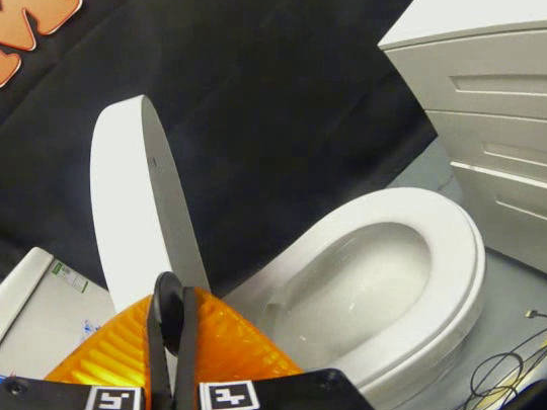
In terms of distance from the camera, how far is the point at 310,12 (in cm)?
84.9

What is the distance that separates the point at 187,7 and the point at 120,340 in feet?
3.081

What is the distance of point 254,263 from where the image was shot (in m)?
1.150

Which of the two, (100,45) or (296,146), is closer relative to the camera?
(100,45)

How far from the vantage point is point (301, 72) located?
91.6 centimetres

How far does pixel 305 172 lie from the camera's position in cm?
105.5

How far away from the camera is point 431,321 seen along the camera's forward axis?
284 mm

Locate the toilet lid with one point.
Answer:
(133, 193)

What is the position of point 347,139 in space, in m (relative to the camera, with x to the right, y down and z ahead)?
(0.251, -0.234, 1.053)

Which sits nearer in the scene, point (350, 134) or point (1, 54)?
point (1, 54)

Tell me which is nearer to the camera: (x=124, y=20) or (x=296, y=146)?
(x=124, y=20)

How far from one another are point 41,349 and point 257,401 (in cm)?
46.2

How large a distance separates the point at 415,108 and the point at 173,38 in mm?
860

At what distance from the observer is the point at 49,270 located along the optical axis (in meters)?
0.517

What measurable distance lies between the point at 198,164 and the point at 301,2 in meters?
0.653

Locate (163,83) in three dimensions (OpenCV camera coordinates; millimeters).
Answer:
(-285, -377, 802)

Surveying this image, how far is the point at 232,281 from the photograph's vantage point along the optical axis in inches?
45.57

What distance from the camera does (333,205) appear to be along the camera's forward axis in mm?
1142
